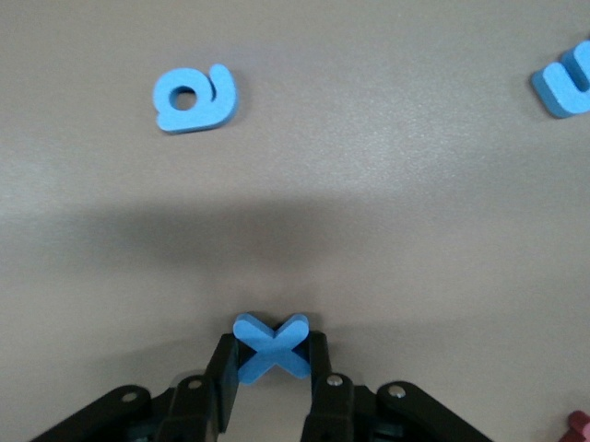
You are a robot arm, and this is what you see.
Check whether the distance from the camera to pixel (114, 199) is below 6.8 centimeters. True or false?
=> false
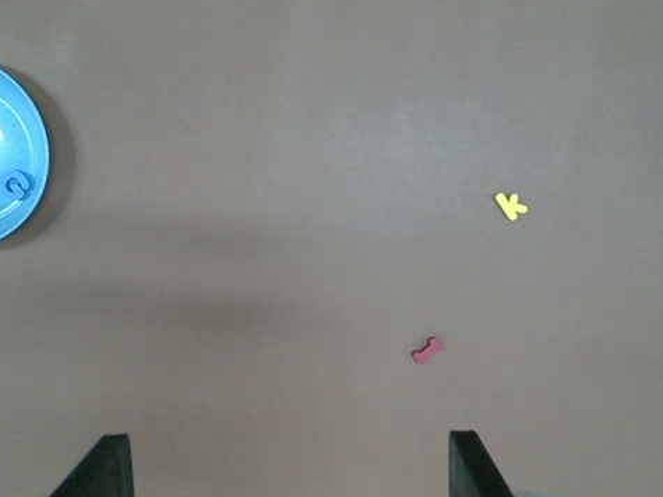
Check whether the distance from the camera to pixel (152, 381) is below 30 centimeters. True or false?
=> false
